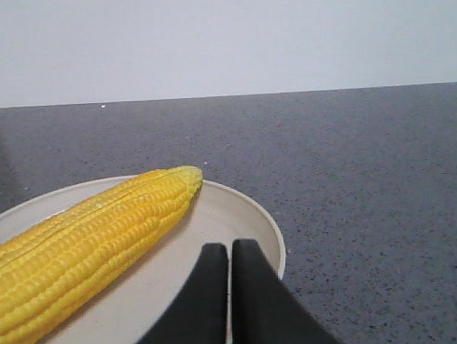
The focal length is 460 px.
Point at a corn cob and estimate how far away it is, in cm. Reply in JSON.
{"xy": [20, 288], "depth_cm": 21.8}
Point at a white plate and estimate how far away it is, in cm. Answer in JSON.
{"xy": [93, 338], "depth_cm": 23.2}
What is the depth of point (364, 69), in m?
0.655
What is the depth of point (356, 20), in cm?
62.7
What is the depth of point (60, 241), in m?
0.241
